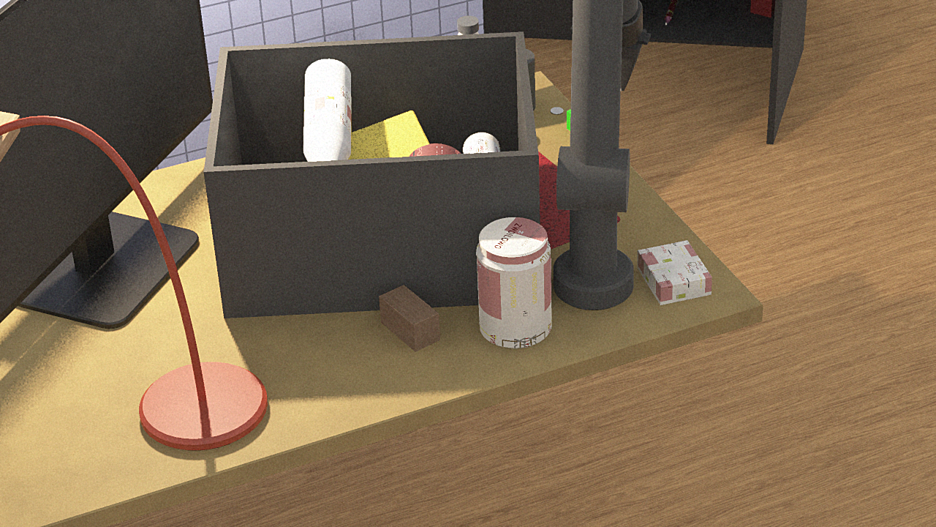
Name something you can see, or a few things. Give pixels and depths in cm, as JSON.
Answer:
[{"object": "box", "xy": [674, 272], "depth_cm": 245.0}, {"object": "bottle", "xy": [327, 111], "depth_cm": 247.0}]

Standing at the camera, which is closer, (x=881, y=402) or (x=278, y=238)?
(x=278, y=238)

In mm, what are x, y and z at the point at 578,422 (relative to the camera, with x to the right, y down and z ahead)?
(184, 266, 3267)

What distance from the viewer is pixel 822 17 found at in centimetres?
435.4

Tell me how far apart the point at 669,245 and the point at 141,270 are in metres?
0.682

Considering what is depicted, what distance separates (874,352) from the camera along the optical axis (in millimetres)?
3389

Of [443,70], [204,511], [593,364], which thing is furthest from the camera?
[204,511]

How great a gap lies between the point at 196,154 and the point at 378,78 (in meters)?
0.545

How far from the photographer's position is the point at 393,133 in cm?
255.5

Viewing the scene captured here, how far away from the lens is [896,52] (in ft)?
13.836

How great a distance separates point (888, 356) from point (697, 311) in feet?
3.447

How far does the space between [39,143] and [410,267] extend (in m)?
0.473

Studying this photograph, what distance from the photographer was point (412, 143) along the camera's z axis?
2.544 metres

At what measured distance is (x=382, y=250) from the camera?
2403 millimetres

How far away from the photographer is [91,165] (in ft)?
8.035

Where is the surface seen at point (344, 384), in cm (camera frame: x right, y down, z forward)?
(-14.8, 14.5, 234.1)

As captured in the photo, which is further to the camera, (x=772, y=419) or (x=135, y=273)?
(x=772, y=419)

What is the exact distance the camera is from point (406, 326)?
93.70 inches
